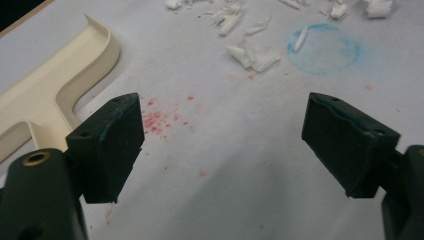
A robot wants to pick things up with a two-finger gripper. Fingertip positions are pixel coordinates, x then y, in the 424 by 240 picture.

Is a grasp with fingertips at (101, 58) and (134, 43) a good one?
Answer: Yes

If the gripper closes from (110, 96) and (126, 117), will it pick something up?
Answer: No

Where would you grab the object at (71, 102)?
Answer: [[85, 52], [136, 30]]

